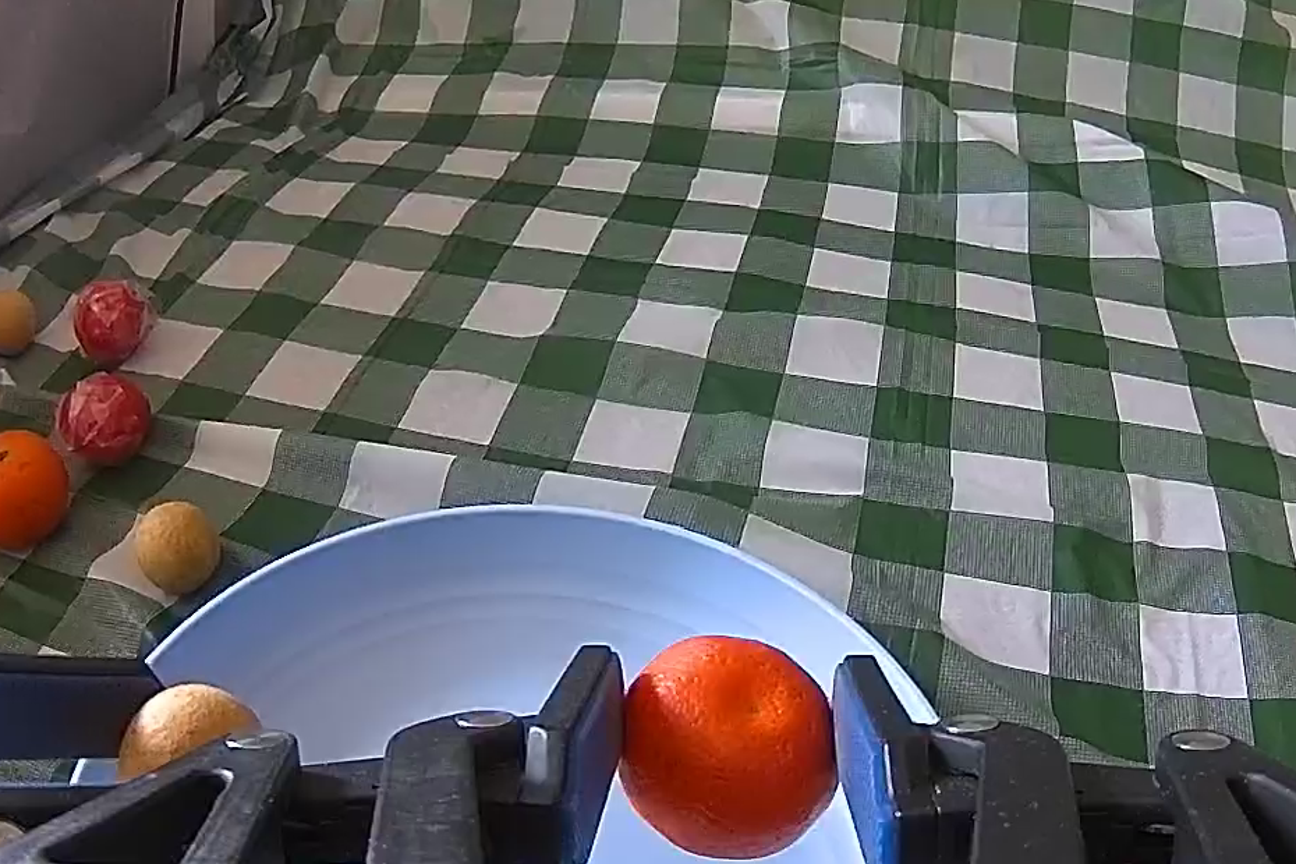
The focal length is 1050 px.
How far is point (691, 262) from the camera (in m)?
0.427
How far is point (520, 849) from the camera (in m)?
0.094
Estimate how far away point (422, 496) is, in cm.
30.7
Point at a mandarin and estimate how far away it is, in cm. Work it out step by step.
Location: (728, 744)
Edge pixels: (727, 637), (727, 859)
Span in the image = 859 - 637 = 222 px
Physical span ≈ 2.8 cm
Distance = focal length · physical span / span in the image = 1050 · 2.8 / 222 = 13.2 cm
